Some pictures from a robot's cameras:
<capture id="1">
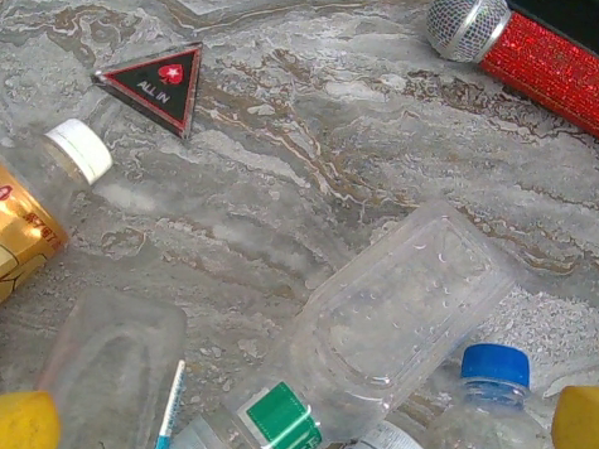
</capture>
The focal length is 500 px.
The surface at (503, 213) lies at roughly 30 cm from the camera.
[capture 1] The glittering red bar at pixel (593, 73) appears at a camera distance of 31 cm.
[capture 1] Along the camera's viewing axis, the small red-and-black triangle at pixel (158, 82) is 29 cm out.
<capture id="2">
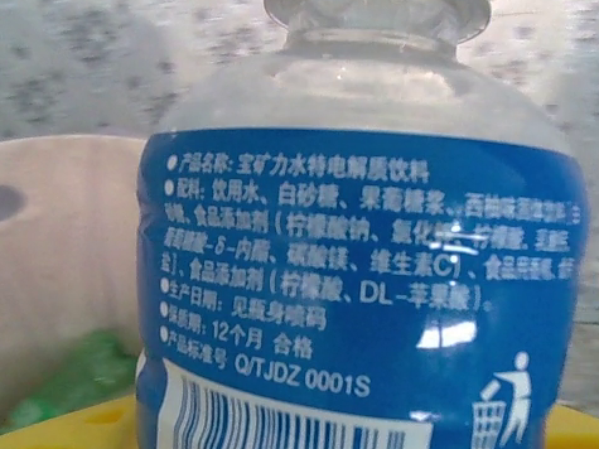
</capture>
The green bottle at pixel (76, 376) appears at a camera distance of 38 cm.
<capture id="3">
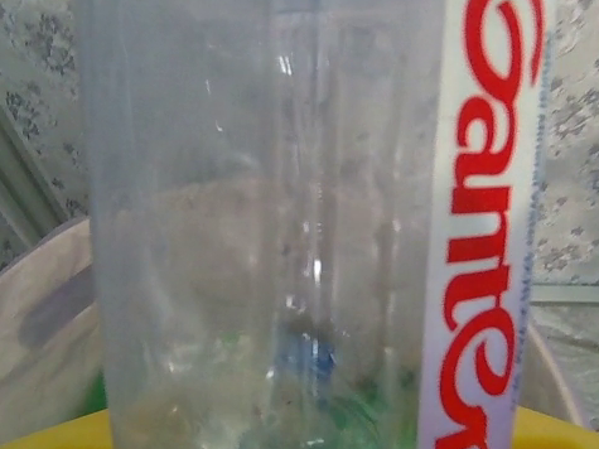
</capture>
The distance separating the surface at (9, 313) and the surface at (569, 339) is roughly 52 cm.
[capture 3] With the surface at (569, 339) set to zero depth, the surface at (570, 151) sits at -9 cm.
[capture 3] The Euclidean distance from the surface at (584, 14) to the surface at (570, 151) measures 13 cm.
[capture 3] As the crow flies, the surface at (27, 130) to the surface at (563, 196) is 49 cm.
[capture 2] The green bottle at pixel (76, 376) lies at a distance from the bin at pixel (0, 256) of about 12 cm.
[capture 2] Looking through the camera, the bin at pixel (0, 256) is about 31 cm away.
